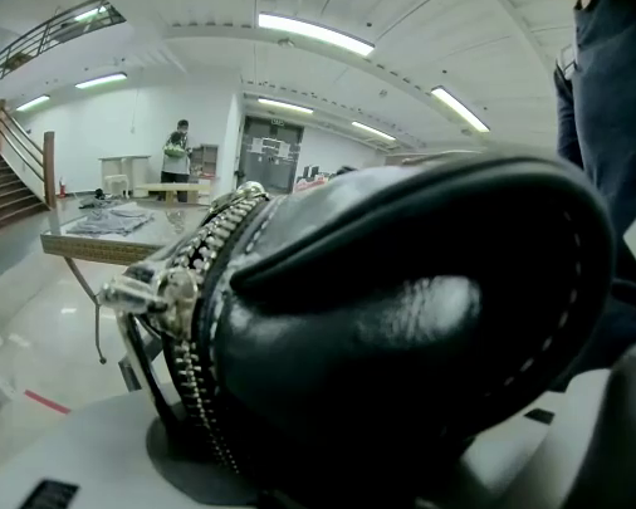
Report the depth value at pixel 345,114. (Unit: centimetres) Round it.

~426 centimetres.

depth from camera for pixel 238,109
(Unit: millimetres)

~3842 millimetres.

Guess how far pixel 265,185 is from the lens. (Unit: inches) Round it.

~231 inches.

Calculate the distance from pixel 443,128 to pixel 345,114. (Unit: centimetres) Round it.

~232 centimetres.

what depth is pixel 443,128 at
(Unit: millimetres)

~3455 millimetres.

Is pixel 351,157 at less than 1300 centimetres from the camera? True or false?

True.

